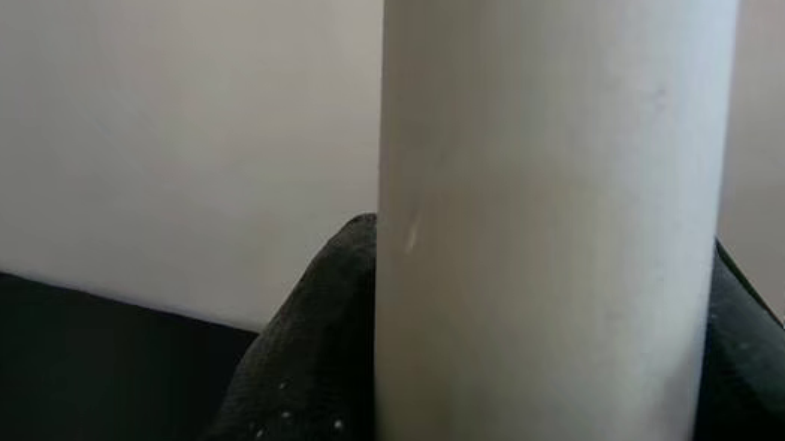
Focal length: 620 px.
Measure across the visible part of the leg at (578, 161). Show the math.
Actual span ≈ 3.4 cm
Opposite edges: (380, 156), (722, 165)
Apparent span = sqrt((722 - 380)^2 + (165 - 156)^2) = 342 px
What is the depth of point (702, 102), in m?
0.057
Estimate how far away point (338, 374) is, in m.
0.060
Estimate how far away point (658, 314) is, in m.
0.057
